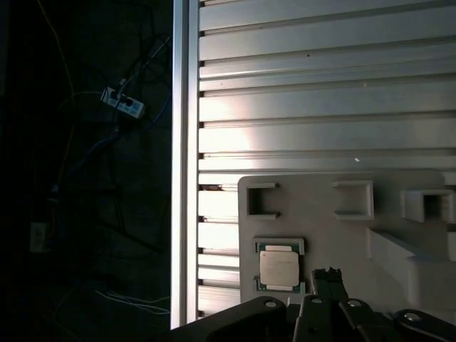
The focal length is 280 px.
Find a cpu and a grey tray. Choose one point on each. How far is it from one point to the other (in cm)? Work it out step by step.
Cpu: pixel (278, 268), depth ~ 30.6 cm
Grey tray: pixel (342, 193), depth ~ 30.1 cm
Offset in the image plane ~ 10.6 cm
Depth offset = 30.6 - 30.1 = 0.5 cm
Straight-line distance = sqrt(offset in the image plane**2 + depth offset**2) = sqrt(10.6**2 + 0.5**2) = 10.6 cm
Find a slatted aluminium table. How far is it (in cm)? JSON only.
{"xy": [320, 71], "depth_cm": 32.1}
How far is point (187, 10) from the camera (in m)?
0.370
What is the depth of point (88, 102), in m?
1.455
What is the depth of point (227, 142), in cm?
34.9
